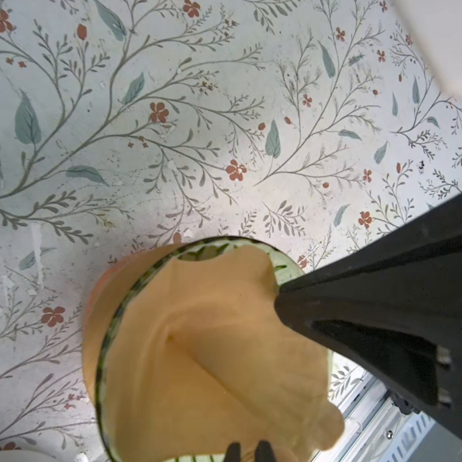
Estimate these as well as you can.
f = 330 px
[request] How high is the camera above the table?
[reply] Around 10.3 inches.
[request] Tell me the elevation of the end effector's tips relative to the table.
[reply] Around 7.0 inches.
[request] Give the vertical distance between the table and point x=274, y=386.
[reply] Around 5.3 inches.
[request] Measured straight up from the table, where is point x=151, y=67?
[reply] Around 0.0 inches.
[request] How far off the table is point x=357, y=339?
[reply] Around 6.7 inches.
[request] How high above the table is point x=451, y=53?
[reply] Around 9.3 inches.
